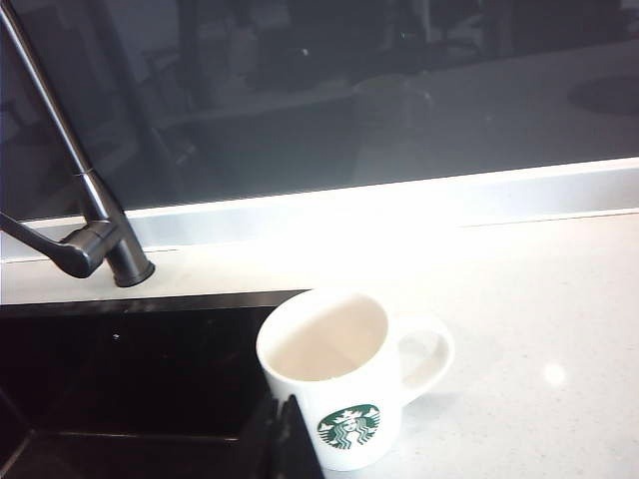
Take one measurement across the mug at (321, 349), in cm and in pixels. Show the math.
Physical size ≈ 10.8 cm
Endpoints: (272, 313), (403, 410)
Size in the image = √((403 - 272)² + (410 - 313)²) = 163 px
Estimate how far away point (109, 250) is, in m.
0.509
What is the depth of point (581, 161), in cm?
46.9
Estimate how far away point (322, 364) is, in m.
0.319
